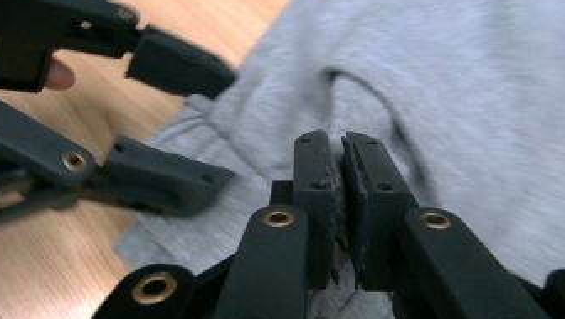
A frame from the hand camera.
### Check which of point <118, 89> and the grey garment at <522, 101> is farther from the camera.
point <118, 89>

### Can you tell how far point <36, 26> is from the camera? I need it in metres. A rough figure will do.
0.13 m

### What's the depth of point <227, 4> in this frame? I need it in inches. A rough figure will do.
9 in

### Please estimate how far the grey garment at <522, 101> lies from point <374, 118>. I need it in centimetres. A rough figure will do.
8 cm

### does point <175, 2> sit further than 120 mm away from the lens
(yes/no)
yes

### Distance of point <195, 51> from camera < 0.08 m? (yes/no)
no

